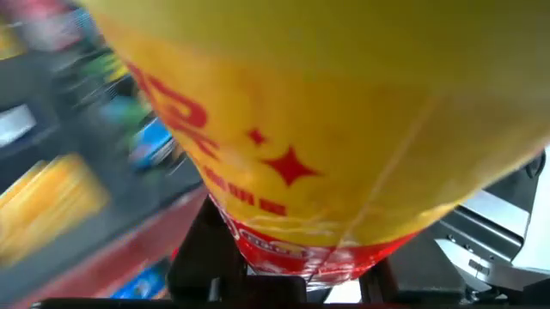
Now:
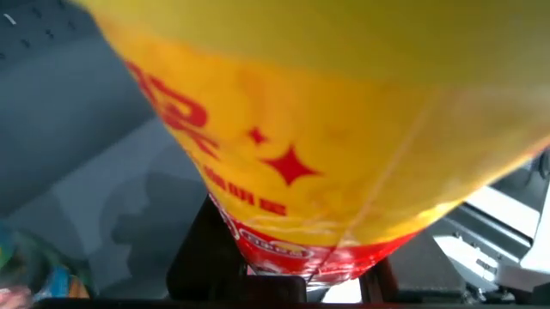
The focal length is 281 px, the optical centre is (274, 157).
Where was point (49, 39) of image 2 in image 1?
out of view
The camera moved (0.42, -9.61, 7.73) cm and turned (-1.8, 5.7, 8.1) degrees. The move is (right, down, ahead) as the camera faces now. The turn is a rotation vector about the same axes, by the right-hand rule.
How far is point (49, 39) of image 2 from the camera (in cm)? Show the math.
Match in image 1: out of view, so can't triangulate
Estimated depth ≈ 29.4 cm
